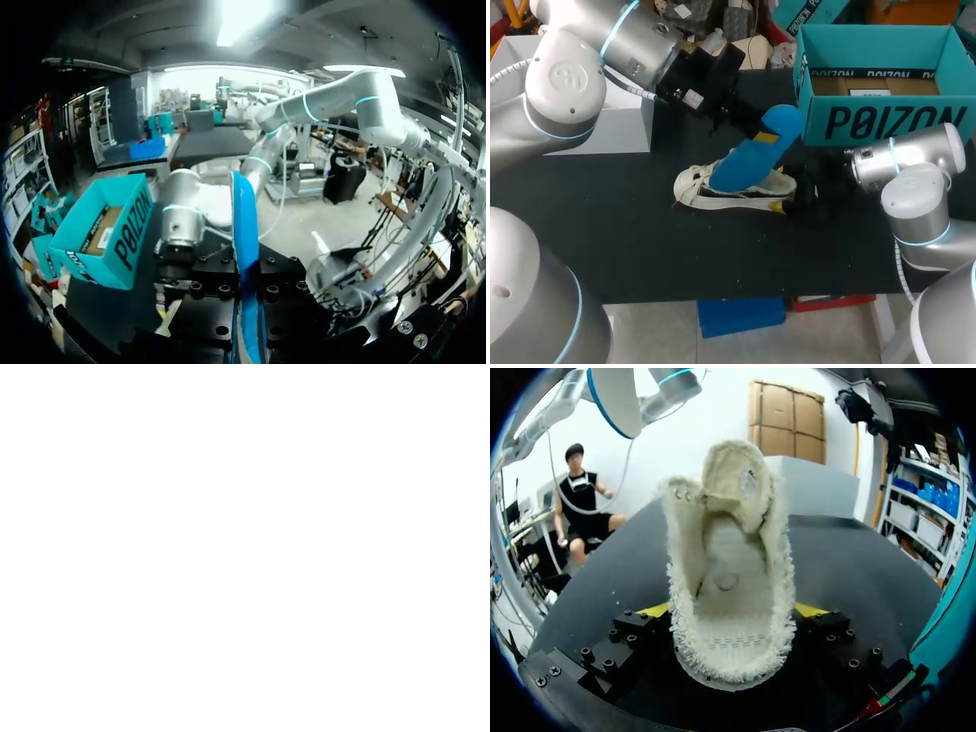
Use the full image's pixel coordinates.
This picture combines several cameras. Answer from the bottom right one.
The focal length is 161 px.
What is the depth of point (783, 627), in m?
0.08
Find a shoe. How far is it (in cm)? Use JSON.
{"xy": [729, 596], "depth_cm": 12.4}
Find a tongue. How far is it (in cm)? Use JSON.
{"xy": [733, 483], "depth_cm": 14.5}
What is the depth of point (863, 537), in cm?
28.4
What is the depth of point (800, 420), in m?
1.10
